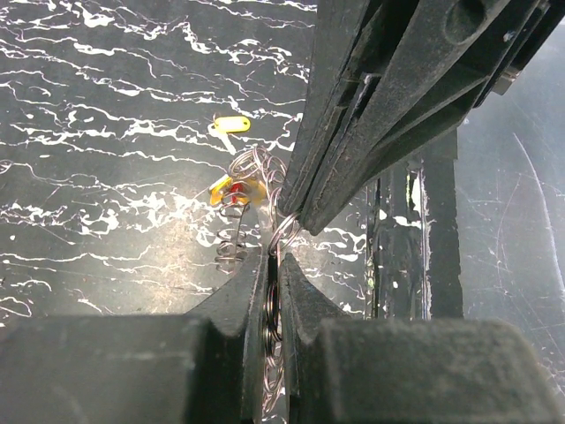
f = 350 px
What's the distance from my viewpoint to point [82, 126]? Around 0.433 metres
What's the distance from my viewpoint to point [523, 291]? Around 0.480 metres
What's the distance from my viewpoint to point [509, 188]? Around 0.531 metres
